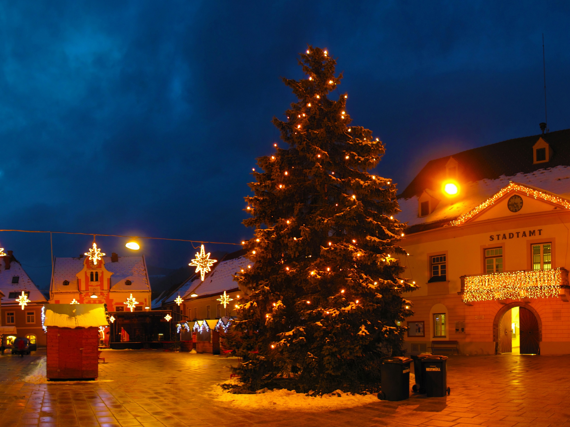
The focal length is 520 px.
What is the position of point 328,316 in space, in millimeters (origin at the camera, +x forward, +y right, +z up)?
(14117, 1193, -2798)

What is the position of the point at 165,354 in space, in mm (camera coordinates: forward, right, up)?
(39750, -9126, -10794)

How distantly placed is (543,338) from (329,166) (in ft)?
50.0

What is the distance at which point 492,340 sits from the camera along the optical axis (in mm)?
26328

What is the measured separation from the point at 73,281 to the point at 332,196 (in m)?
57.4

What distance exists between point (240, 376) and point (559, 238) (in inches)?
664

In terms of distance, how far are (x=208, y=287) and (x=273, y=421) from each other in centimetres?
4564

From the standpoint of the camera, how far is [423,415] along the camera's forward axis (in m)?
11.2

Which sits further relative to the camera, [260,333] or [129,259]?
[129,259]

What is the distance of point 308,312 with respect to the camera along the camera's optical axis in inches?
575

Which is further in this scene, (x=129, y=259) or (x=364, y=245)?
(x=129, y=259)

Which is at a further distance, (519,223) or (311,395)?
(519,223)

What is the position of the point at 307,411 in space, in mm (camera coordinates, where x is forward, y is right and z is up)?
(12328, 534, -4711)

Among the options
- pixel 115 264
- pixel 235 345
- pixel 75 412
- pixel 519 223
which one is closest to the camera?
pixel 75 412

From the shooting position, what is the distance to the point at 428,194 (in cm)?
3198

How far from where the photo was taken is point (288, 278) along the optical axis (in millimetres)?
15883

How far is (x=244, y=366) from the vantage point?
15094 mm

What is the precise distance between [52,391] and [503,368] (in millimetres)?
15561

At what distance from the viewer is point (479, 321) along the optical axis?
2697 cm

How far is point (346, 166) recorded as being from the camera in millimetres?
16406

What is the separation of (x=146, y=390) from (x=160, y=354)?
25213 millimetres

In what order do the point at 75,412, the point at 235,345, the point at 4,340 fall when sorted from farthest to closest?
the point at 4,340, the point at 235,345, the point at 75,412

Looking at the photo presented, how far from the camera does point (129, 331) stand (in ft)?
188
